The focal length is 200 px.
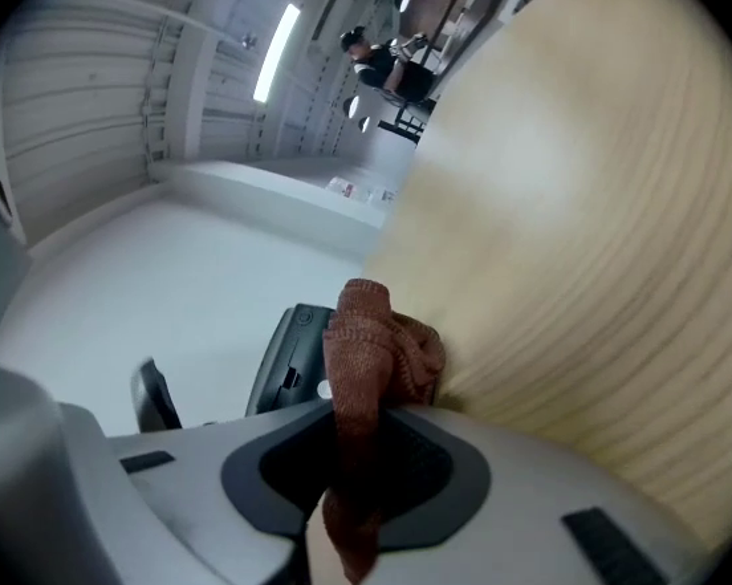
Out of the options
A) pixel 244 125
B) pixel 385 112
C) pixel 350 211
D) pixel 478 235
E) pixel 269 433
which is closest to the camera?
pixel 269 433

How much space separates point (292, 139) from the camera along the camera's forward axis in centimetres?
347.8

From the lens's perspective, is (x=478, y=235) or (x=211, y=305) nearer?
(x=478, y=235)

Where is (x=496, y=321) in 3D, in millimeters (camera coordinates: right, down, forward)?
(67, 15, 91)

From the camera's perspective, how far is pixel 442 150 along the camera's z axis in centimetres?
30.0

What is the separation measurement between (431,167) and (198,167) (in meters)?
1.980

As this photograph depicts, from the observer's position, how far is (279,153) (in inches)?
130.16

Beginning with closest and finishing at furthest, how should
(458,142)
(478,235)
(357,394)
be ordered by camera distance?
1. (357,394)
2. (478,235)
3. (458,142)

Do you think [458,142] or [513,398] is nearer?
[513,398]

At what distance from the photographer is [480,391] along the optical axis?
0.269 feet

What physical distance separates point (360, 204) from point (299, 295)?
3.368 feet

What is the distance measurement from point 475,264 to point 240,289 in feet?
3.210

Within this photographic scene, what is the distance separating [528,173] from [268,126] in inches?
163.98

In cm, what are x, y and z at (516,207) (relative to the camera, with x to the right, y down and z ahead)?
(9.1, -5.2, 9.9)

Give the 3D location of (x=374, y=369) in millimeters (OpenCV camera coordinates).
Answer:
(4, 38, 95)

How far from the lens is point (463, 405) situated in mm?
89

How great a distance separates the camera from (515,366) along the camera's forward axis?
70 mm

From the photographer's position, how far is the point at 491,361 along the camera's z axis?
0.276ft

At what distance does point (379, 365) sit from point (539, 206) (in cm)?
12.0

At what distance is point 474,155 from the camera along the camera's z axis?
17.4cm

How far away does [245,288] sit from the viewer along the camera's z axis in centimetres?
86.4

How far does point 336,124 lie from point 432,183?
5.387 m
